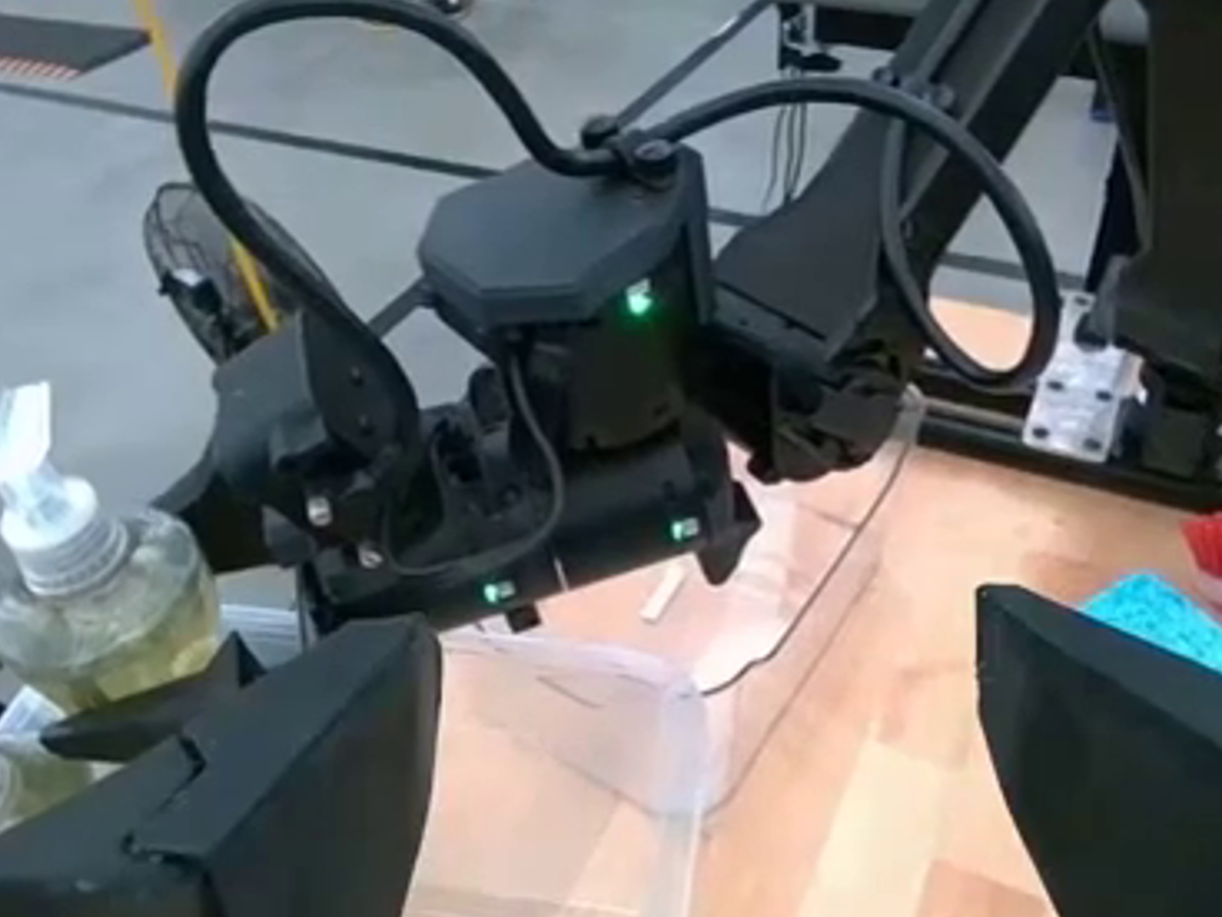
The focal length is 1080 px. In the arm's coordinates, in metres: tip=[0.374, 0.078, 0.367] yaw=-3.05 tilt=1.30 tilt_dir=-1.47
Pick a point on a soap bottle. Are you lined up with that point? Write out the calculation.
Soap bottle: pixel (104, 622)
Spot straight below the gripper: below the image
Gap right in the image: about -0.157 m
Gap up in the image: about 0.141 m
Image right, in the arm's axes = (cos(yaw), sin(yaw)) = (cos(-3.05), sin(-3.05)) = (-0.996, -0.091)
Image up, in the arm's axes = (-sin(yaw), cos(yaw)) = (0.091, -0.996)
Move = gap right * image right + gap up * image up = -0.157 * (-0.996, -0.091) + 0.141 * (0.091, -0.996) = (0.169, -0.126) m
New position = tip + move = (0.374, 0.078) + (0.169, -0.126) = (0.543, -0.048) m
Distance to move = sqrt(0.169^2 + (-0.126)^2) = 0.211 m
Lined up (within 0.02 m)? 0.211 >= 0.02, so no
